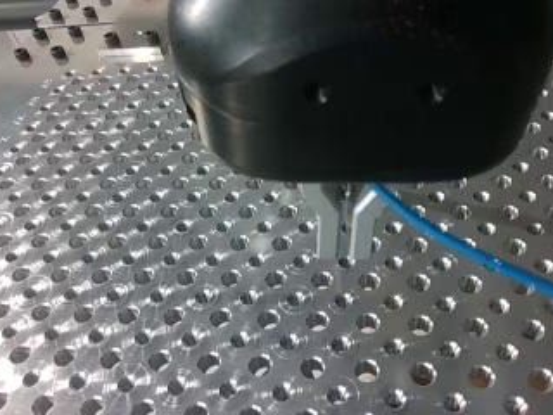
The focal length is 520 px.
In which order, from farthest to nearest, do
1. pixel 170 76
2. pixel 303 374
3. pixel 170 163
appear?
pixel 170 76, pixel 170 163, pixel 303 374

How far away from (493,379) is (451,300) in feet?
0.115

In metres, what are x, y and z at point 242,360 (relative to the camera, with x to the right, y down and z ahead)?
(-0.013, 0.059, 0.202)

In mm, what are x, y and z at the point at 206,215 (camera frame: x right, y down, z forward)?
(-35, 4, 264)

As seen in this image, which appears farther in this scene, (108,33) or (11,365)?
(108,33)

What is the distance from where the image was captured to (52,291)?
242mm

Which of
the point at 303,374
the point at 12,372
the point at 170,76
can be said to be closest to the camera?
the point at 303,374

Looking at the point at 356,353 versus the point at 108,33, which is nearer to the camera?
the point at 356,353

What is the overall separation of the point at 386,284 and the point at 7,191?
0.211 m

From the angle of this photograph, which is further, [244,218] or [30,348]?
[244,218]

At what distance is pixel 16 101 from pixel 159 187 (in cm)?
15.0

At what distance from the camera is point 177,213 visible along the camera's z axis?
0.263 m

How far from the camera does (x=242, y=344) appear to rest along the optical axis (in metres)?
0.208

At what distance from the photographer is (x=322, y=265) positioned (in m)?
0.228

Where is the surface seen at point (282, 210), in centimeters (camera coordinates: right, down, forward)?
(0.3, 0.1, 25.6)

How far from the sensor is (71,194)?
0.285 meters

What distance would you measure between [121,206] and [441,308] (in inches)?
6.46

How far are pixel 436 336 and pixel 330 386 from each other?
1.76 inches

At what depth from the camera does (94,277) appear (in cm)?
24.4

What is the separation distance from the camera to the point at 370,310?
20.8cm

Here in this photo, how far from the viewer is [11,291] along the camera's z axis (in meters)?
0.246

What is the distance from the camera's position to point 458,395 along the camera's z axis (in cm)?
18.0

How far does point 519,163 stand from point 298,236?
0.114 meters
